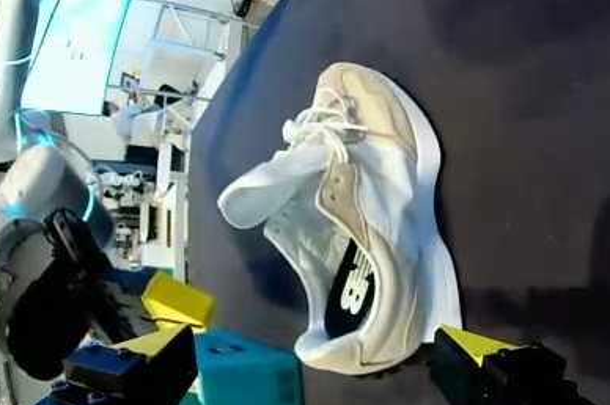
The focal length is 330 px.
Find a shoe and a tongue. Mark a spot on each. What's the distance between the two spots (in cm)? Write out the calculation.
Shoe: at (343, 198), depth ~ 21.8 cm
Tongue: at (263, 189), depth ~ 21.5 cm
Difference in the image plane ~ 5.3 cm
Depth difference = 21.8 - 21.5 = 0.3 cm
Distance = sqrt(difference in the image plane**2 + depth difference**2) = sqrt(5.3**2 + 0.3**2) = 5.3 cm
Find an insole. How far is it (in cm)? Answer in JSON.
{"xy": [351, 299], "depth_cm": 23.6}
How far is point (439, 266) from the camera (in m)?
0.24
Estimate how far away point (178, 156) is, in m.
4.07
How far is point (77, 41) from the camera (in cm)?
148.4
